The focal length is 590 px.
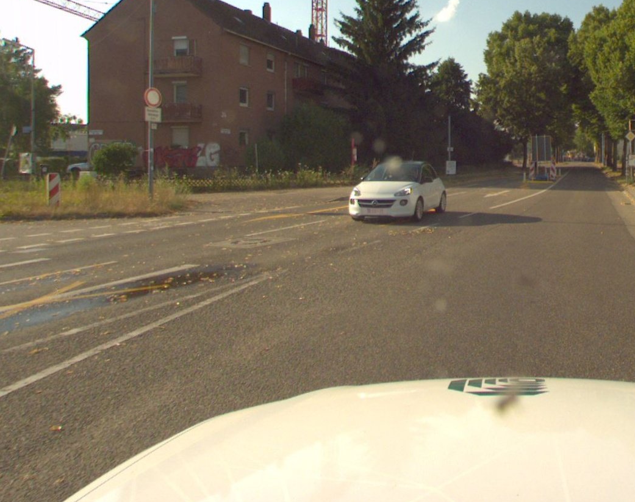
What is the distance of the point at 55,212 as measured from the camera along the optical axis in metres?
19.0

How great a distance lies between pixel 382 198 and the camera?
13.9 metres

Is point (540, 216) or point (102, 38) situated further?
point (102, 38)

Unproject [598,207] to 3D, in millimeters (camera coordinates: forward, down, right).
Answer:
(17804, -1223, 9013)

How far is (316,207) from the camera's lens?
771 inches

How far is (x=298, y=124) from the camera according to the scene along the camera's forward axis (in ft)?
134

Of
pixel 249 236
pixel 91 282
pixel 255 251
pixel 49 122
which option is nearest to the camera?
pixel 91 282

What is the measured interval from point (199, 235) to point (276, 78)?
33.2m

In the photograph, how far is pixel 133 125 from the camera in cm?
4121

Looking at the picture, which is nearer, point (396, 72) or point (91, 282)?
point (91, 282)

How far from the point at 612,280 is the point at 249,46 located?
37.6m

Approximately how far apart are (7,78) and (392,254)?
2396 inches

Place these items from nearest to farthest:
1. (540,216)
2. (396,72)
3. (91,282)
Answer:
(91,282) → (540,216) → (396,72)

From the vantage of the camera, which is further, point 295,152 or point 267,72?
point 267,72

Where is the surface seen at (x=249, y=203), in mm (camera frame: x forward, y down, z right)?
(21308, -1612, -2082)

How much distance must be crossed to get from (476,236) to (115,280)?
5987 mm

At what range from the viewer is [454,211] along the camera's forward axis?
654 inches

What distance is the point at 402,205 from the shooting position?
13838 mm

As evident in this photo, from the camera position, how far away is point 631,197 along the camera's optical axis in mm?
21406

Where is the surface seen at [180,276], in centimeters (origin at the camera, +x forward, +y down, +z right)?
(875, 27, -168)

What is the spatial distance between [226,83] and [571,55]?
3480 cm

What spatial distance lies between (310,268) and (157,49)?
34867mm

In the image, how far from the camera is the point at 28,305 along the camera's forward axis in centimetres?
750
